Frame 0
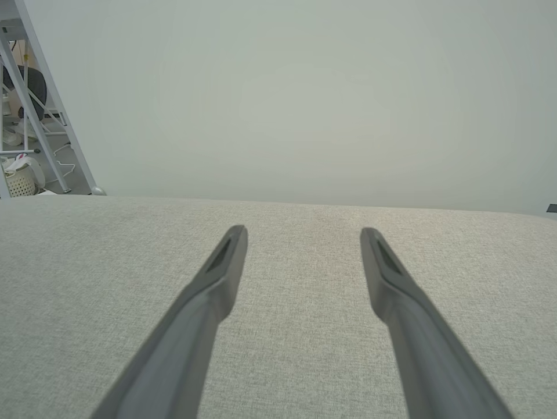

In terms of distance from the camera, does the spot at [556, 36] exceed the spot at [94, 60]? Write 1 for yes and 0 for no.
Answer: 0
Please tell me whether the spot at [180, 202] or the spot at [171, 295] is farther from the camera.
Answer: The spot at [180, 202]
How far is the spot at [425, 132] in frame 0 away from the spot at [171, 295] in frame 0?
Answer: Around 0.483 m
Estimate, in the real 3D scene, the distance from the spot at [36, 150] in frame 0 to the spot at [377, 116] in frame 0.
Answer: Around 2.122 m
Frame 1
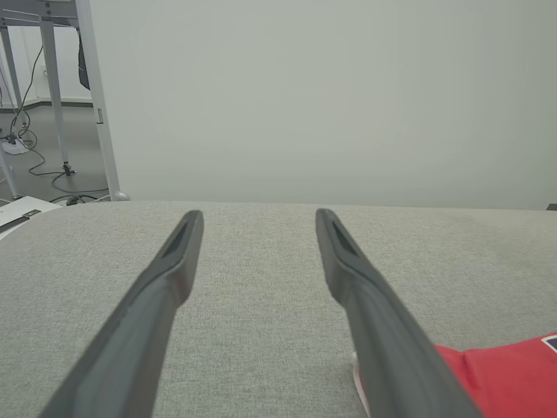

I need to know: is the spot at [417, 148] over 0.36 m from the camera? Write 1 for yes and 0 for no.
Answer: 1
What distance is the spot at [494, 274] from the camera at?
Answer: Around 0.341 m
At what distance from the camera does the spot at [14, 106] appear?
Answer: Around 1.826 m
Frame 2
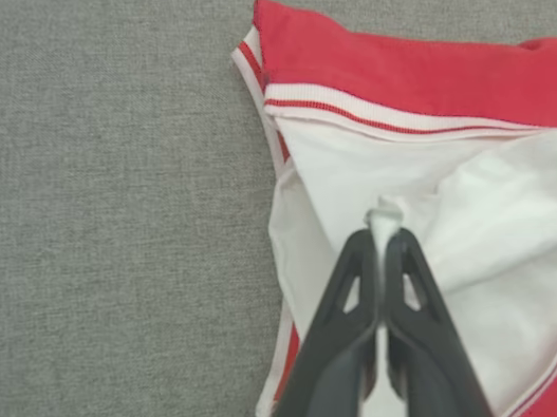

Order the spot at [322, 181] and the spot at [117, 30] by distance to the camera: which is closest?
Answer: The spot at [322, 181]
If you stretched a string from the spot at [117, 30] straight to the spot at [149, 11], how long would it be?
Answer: Around 0.015 m
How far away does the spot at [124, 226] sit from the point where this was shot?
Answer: Around 0.186 m
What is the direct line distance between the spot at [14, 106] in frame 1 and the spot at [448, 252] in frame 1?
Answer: Around 2.728 m
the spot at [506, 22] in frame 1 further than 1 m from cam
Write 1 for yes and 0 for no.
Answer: 0
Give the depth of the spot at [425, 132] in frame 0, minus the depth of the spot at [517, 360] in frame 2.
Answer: 0.338 m
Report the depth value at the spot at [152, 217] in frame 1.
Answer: Around 0.376 m
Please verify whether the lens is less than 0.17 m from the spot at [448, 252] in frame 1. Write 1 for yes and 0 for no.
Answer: 0
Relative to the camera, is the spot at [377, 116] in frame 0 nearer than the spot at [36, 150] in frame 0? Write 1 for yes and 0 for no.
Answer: 1
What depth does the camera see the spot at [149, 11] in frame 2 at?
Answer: Around 0.213 m
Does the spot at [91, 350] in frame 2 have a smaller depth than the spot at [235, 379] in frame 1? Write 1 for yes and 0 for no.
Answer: 1
